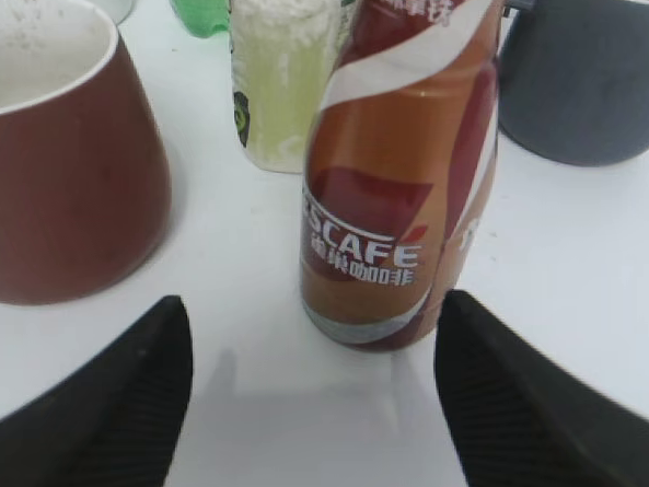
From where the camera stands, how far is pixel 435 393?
0.183 m

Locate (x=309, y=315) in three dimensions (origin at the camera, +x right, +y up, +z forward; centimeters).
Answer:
(-0.6, -2.7, 19.8)

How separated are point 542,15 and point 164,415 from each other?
224 millimetres

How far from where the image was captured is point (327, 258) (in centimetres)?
16.1

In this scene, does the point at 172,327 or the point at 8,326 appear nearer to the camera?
the point at 172,327

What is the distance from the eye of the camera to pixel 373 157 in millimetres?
130

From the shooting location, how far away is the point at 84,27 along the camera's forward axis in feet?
0.611

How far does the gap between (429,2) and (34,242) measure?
134 millimetres

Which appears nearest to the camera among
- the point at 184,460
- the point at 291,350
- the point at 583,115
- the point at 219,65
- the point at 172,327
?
the point at 172,327

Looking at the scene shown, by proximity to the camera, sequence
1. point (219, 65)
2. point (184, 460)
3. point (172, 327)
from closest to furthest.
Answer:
1. point (172, 327)
2. point (184, 460)
3. point (219, 65)

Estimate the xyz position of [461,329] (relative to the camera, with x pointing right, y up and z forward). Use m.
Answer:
(0.026, -0.016, 0.103)

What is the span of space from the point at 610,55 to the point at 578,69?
13 millimetres

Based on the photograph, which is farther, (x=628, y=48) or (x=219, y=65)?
(x=219, y=65)

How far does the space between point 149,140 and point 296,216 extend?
71 mm

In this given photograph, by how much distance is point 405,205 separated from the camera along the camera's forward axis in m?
0.136

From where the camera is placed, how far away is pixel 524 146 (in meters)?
0.269

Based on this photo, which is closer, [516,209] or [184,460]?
[184,460]

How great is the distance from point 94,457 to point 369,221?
3.44 inches

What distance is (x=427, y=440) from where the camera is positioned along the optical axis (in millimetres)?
173

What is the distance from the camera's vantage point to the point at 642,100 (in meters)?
0.233

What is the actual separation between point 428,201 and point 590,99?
145mm

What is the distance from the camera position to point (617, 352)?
0.650 feet

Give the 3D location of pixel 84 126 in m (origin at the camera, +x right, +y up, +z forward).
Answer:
(-0.069, 0.034, 0.155)
